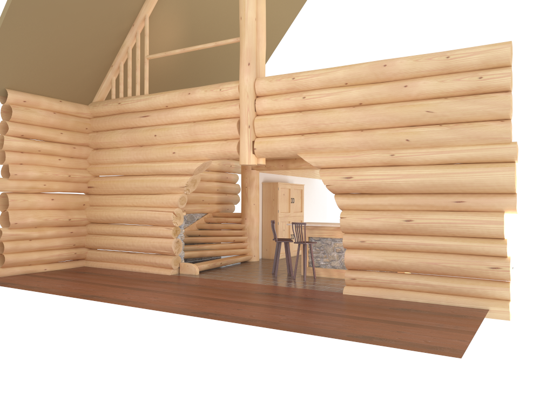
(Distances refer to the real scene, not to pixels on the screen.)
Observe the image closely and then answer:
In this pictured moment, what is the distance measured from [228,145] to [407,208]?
13.9 feet

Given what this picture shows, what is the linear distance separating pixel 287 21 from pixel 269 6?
129cm

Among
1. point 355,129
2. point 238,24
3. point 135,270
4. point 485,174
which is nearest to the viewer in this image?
point 485,174

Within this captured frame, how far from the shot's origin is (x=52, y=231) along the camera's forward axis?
12.2 meters

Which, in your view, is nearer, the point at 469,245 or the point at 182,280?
the point at 469,245

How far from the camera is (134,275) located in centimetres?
1144

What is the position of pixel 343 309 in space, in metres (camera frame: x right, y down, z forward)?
(1.11, 1.69, 7.96)

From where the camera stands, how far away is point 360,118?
920 centimetres

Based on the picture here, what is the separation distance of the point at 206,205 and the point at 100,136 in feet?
12.0

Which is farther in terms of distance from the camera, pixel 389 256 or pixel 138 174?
pixel 138 174

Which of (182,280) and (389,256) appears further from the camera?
(182,280)

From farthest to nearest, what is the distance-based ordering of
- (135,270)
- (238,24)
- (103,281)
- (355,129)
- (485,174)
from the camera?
(238,24)
(135,270)
(103,281)
(355,129)
(485,174)

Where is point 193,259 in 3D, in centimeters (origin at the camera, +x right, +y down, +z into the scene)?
(-249, 155, 1438)

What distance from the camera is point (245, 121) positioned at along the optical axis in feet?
34.2

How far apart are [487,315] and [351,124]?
13.9ft

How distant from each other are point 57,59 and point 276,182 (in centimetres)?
686

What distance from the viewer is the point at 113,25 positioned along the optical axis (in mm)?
11976

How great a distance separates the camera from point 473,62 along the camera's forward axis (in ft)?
27.1

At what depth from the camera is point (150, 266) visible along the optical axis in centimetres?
1201

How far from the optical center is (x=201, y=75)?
1543 centimetres

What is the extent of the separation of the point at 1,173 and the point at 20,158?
570 mm

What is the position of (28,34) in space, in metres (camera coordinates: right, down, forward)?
(-5.51, -3.85, 10.66)

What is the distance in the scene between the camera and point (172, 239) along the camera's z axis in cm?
1160
